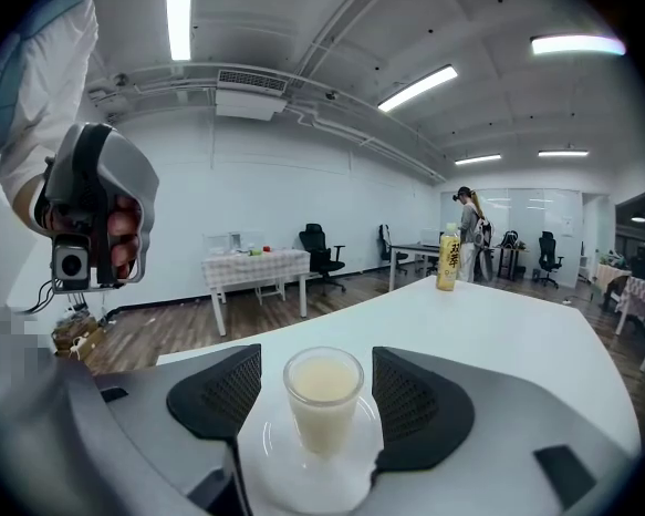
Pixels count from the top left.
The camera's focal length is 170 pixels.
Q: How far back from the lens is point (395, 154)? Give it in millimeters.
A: 2984 millimeters
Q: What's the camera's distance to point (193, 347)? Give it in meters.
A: 1.064 meters
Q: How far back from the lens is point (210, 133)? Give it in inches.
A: 67.6 inches
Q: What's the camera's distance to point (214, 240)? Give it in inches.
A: 66.5 inches
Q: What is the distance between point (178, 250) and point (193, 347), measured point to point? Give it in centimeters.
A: 137.0 centimeters
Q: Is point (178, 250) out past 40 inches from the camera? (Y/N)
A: Y
